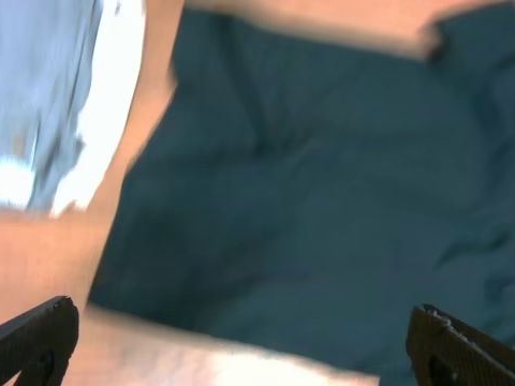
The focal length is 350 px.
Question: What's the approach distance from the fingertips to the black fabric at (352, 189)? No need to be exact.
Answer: The black fabric at (352, 189) is 35 cm ahead.

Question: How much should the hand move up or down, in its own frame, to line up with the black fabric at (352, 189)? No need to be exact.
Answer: It's 13 cm down.

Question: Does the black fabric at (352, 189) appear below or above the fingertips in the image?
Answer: In the image, the black fabric at (352, 189) is above the fingertips.

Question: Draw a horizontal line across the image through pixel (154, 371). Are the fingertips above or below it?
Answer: The fingertips appear above pixel (154, 371) in the image.

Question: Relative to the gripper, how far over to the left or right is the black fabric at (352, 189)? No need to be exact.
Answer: Should be 14 cm right.

